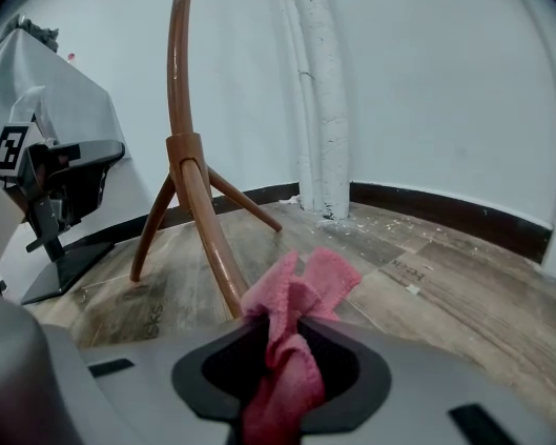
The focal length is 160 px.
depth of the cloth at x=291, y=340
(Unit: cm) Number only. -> 8.4
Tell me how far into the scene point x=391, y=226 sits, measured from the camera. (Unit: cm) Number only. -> 39.2
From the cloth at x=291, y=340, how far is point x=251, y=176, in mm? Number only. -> 841
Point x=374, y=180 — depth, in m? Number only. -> 0.568
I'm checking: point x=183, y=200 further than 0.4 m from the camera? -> no
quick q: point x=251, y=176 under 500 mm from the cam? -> no
